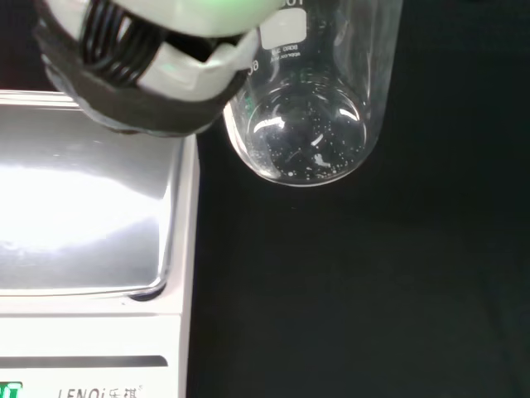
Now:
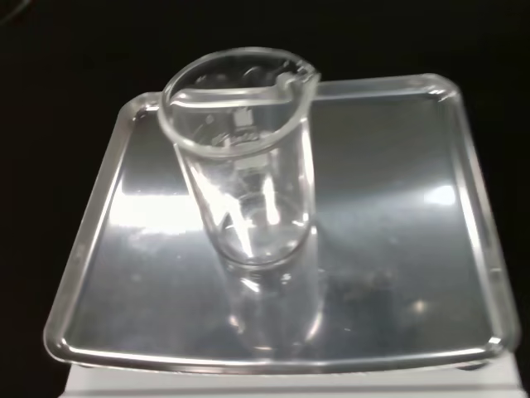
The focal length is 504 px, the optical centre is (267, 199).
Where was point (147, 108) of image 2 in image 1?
out of view
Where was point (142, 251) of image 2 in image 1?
out of view
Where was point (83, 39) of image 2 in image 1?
out of view
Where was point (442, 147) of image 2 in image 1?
[170, 148]
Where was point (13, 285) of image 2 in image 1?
out of view
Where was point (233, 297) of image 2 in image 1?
out of view
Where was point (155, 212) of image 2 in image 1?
out of view
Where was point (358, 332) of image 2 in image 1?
[68, 273]
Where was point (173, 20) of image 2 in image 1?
out of view
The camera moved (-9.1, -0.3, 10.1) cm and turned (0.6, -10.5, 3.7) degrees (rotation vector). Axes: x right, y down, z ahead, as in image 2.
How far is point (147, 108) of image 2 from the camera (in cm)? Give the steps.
Same point in image 1: out of view, so can't triangulate
Depth by eye: about 29.6 cm
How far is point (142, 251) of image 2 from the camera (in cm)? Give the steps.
Same point in image 1: out of view, so can't triangulate
Depth by eye: about 23.6 cm
